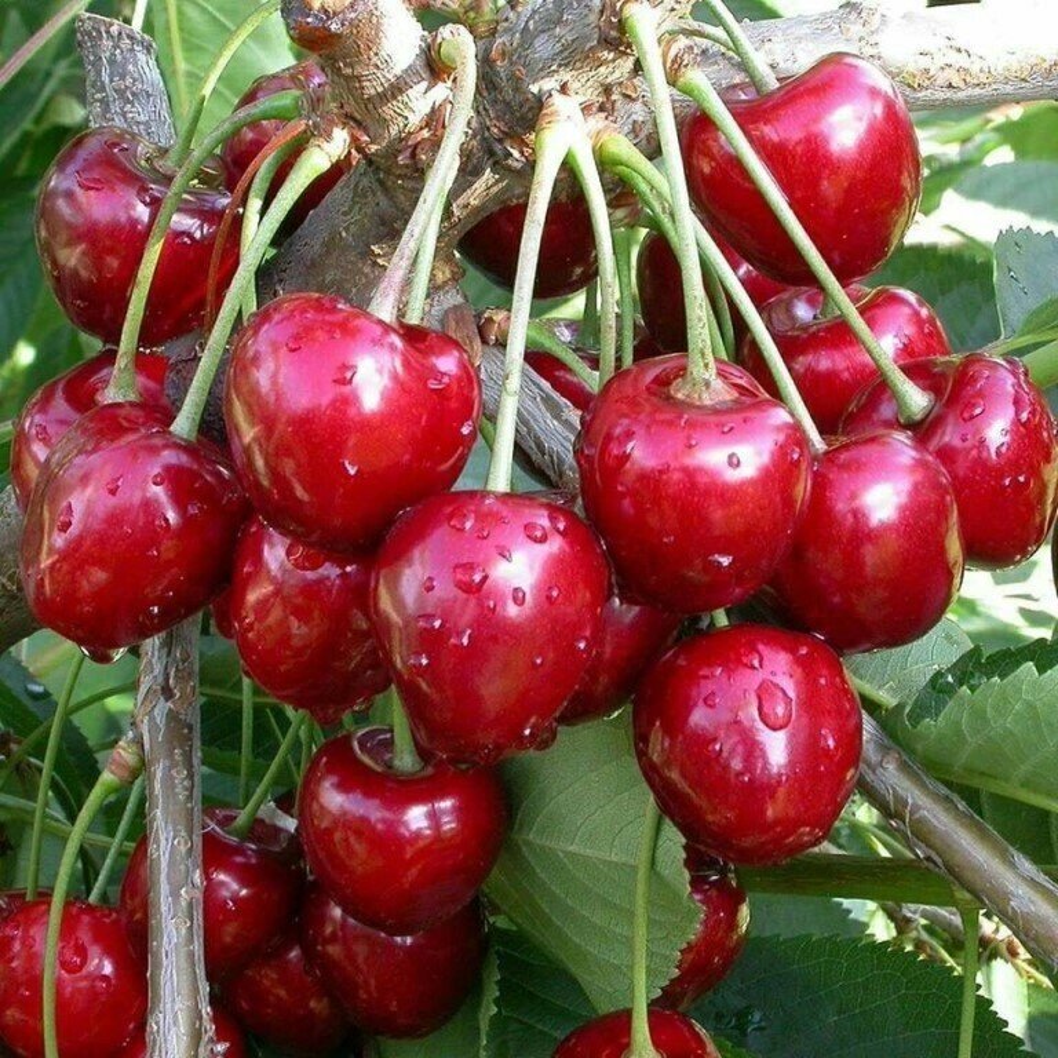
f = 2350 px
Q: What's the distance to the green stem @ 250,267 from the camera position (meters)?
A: The green stem @ 250,267 is at a depth of 0.243 meters.
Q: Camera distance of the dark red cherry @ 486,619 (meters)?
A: The dark red cherry @ 486,619 is at a depth of 0.227 meters.
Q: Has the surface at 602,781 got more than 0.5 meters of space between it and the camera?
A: no
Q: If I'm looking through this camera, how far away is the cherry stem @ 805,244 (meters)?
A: The distance from the camera to the cherry stem @ 805,244 is 0.247 meters.
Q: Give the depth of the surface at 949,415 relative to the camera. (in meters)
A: From where the picture was taken, the surface at 949,415 is about 0.261 meters away.
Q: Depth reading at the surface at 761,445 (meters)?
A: The surface at 761,445 is at a depth of 0.230 meters.
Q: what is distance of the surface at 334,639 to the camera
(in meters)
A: In this image, the depth of the surface at 334,639 is roughly 0.249 meters.
